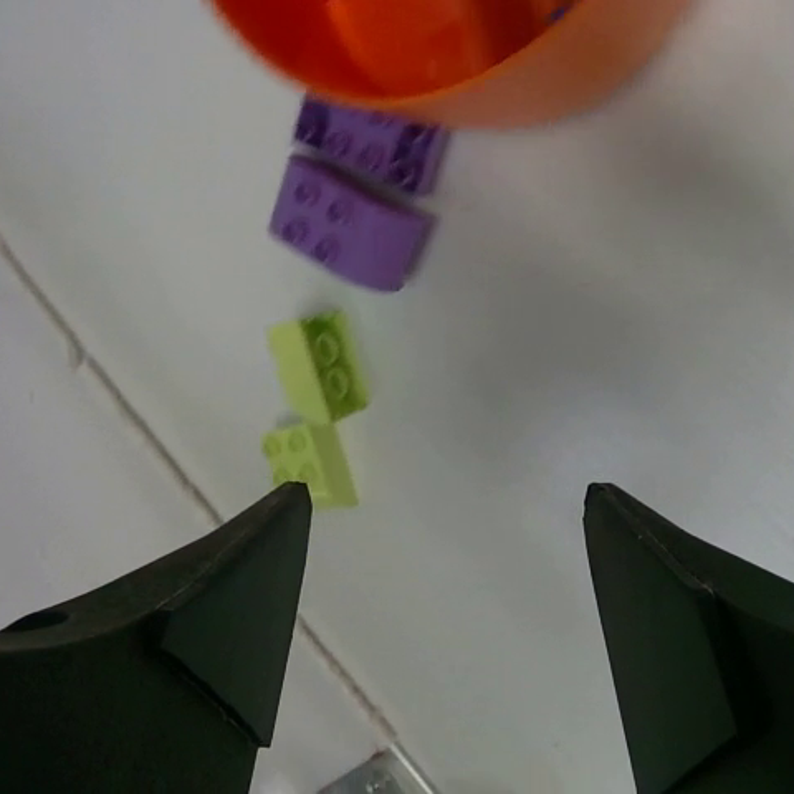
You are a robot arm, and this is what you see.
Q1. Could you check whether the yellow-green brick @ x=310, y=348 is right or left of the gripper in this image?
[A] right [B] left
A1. [B]

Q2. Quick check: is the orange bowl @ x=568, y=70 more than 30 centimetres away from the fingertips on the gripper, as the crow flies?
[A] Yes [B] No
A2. [B]

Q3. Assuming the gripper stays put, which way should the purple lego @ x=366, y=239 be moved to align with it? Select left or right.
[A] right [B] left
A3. [A]

